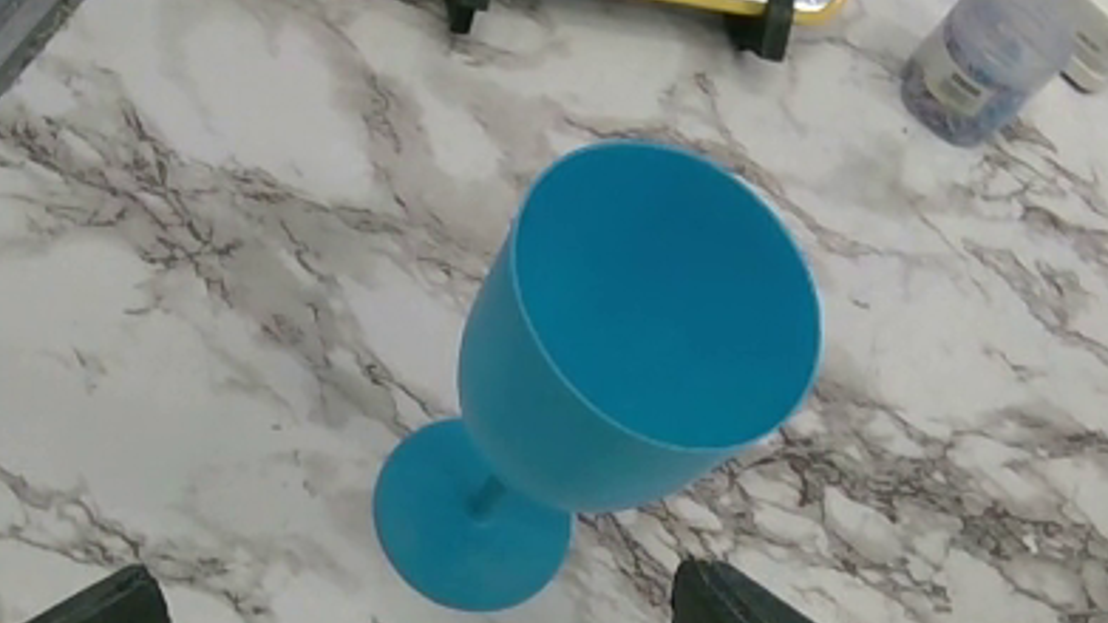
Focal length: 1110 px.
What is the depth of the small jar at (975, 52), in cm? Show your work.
True size ~ 5.4 cm
Edge pixels: (942, 23), (1026, 98)
Apparent size = sqrt((1026 - 942)**2 + (98 - 23)**2) = 113 px
Distance = focal length * true size / apparent size = 1110 * 5.4 / 113 = 53.0 cm
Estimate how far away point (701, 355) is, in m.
0.302
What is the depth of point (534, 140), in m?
0.483
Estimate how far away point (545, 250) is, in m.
0.293
